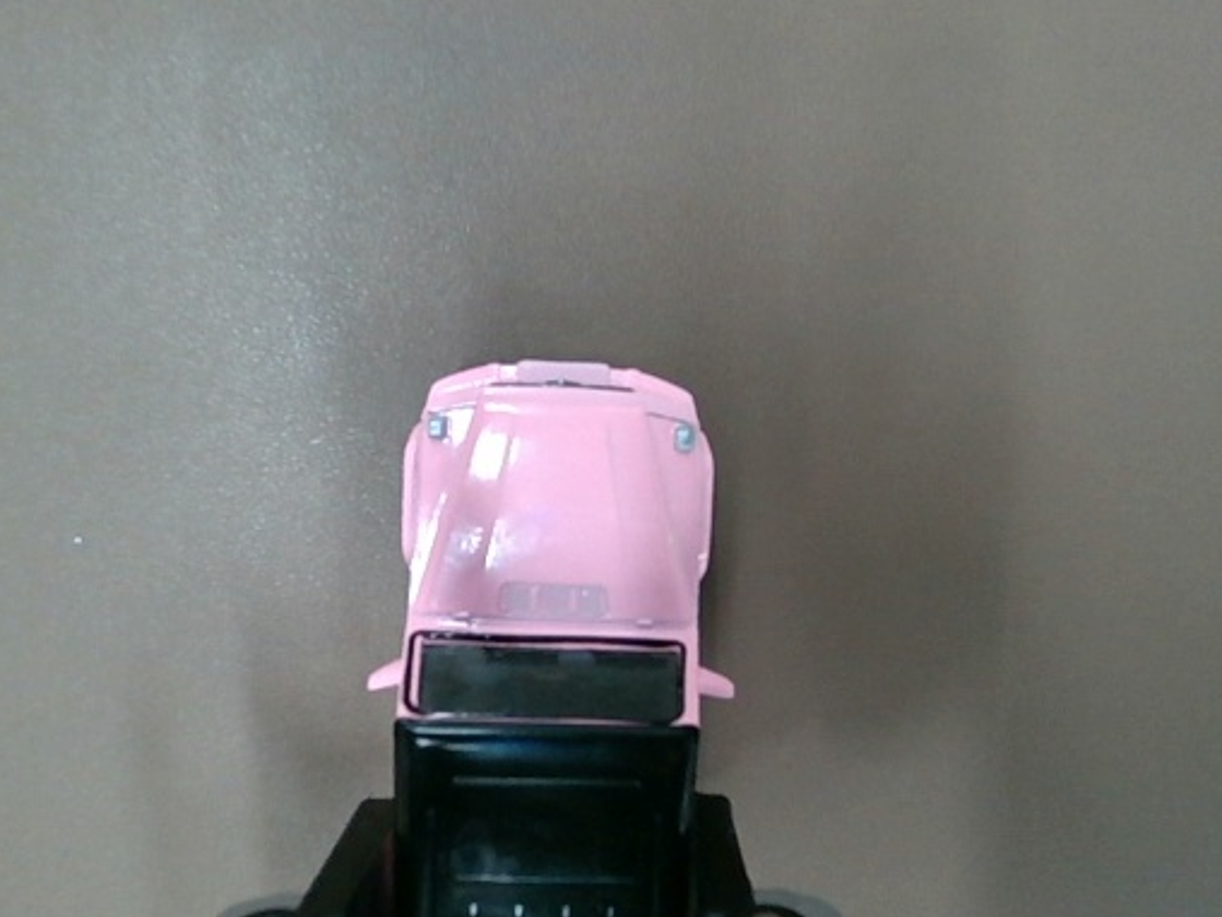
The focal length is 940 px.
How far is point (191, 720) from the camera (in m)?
0.171
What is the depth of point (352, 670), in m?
0.173
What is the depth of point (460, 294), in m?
0.168
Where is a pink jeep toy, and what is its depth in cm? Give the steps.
Pixel: (556, 475)
Edge pixels: (549, 718), (560, 362)
Apparent span = √((560 - 549)² + (718 - 362)²) = 356 px
True span ≈ 5.2 cm
Distance = focal length × true span / apparent span = 940 × 5.2 / 356 = 13.7 cm
